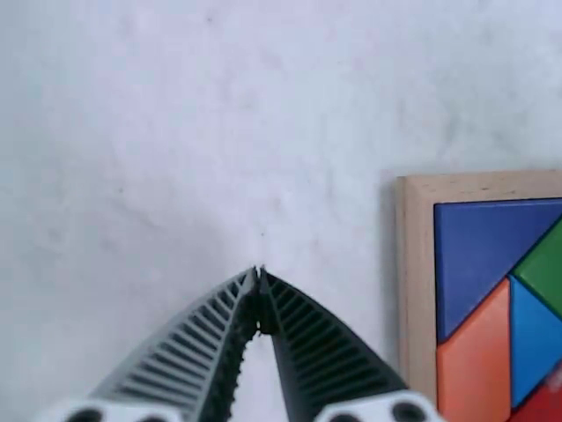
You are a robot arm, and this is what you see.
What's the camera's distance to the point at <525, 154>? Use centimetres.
approx. 14.0 centimeters

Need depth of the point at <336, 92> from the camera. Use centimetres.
approx. 13.4 centimeters

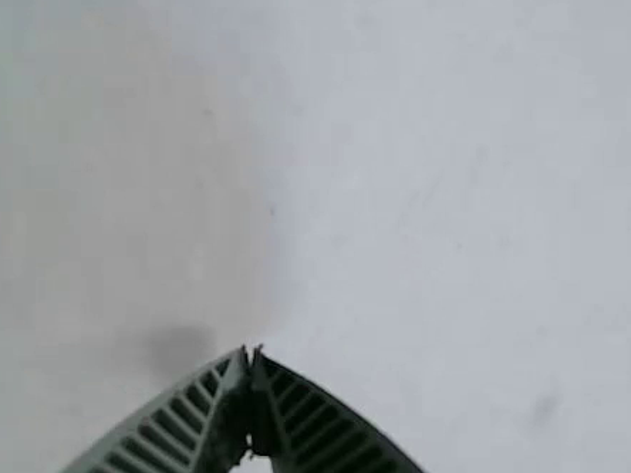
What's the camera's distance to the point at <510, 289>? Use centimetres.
approx. 13.6 centimeters

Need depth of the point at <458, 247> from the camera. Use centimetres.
approx. 13.3 centimeters

